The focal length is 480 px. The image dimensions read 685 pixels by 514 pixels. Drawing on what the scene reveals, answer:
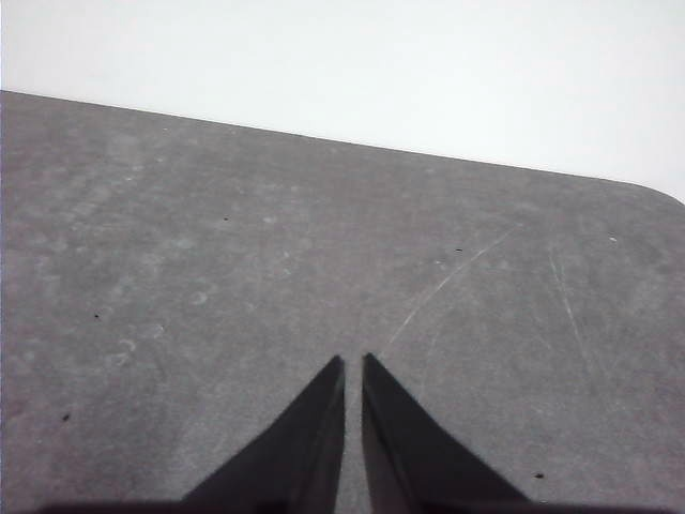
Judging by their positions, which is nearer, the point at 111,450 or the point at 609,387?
the point at 111,450

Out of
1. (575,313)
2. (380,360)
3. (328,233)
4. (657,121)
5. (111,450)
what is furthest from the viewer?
(657,121)

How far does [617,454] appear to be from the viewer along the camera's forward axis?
0.918 feet

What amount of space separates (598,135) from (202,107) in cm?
53.4

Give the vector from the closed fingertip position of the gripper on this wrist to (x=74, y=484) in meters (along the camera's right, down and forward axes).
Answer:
(-0.125, 0.073, 0.094)

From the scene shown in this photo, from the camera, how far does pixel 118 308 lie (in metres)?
0.321

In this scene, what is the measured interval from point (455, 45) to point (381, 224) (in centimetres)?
27.7

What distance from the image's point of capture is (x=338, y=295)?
37.3cm

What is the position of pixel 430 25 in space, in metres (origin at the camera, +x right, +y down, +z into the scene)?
(0.098, -0.283, 0.595)

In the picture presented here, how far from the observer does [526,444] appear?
276mm

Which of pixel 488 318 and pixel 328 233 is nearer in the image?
pixel 488 318

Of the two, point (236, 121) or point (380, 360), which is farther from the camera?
point (236, 121)

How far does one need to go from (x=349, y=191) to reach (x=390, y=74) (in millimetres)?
186

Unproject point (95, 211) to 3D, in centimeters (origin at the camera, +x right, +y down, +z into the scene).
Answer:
(-22.3, -3.9, 42.4)

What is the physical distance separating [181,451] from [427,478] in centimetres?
20.5

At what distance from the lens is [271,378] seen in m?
0.290

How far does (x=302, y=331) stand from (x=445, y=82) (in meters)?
0.434

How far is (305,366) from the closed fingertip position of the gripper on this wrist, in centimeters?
18.5

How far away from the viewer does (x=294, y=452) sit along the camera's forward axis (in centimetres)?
7.8

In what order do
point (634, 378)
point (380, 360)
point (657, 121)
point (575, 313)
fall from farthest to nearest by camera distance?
1. point (657, 121)
2. point (575, 313)
3. point (634, 378)
4. point (380, 360)

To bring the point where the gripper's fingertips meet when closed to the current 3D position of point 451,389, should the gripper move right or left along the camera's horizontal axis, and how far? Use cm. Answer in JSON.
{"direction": "right", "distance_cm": 6.2}

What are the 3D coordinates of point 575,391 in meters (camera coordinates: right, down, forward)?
(0.147, 0.089, 0.319)

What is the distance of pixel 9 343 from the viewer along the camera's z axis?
28.1 cm

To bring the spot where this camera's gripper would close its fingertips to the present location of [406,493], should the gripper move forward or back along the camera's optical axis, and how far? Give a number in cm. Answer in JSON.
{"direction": "back", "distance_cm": 5.3}

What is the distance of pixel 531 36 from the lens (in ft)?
1.951

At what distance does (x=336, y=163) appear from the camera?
626mm

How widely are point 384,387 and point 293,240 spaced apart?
34.0cm
